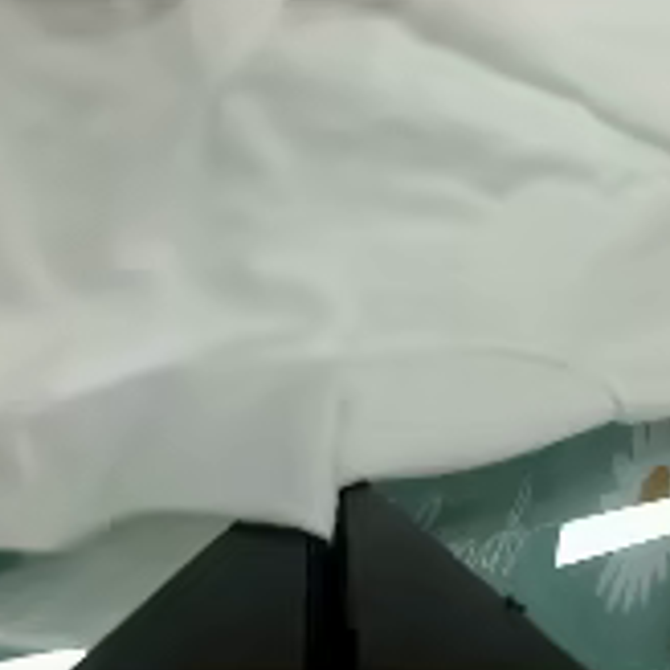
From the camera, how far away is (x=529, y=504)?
0.424 metres

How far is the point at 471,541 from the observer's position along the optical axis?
39.8 centimetres

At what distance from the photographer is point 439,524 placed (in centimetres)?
37.9

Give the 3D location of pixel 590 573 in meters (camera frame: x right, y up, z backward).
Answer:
(0.124, -0.117, -0.476)

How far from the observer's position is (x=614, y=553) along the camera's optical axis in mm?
490

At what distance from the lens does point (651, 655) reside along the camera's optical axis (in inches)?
21.51

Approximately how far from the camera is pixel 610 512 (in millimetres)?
479

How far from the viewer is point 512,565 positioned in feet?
1.390

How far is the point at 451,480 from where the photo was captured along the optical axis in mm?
380

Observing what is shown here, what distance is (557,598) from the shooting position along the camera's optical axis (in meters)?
0.457
